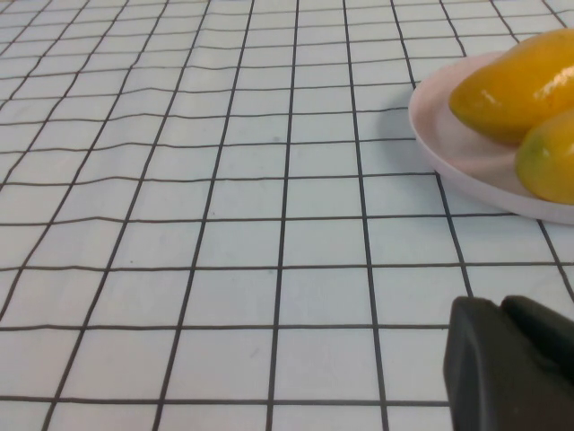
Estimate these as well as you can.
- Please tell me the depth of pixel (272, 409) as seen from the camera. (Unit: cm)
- 23.5 cm.
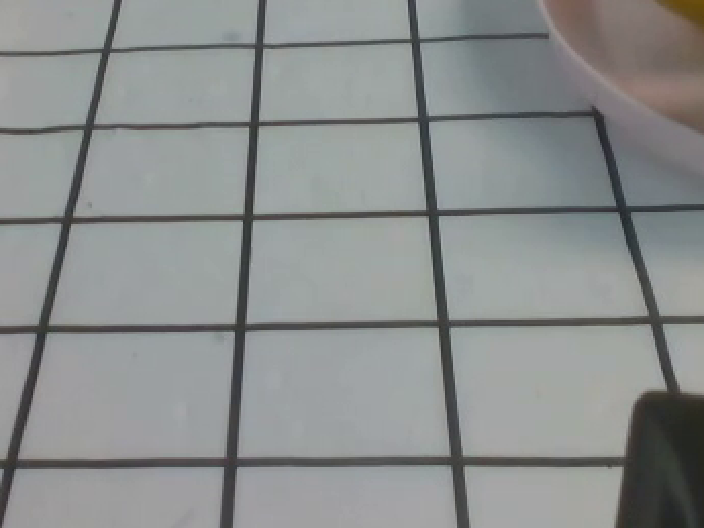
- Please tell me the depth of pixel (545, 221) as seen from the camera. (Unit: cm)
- 31.9 cm.
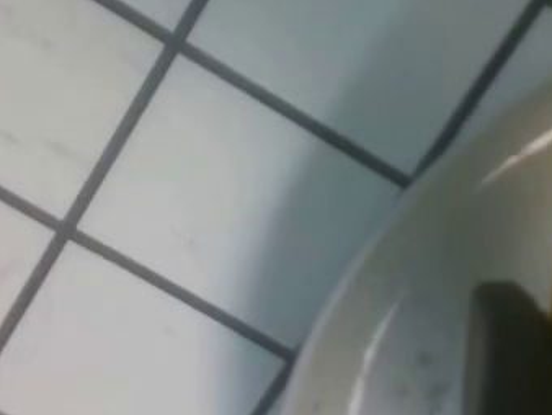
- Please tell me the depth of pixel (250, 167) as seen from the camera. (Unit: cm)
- 17.4 cm.
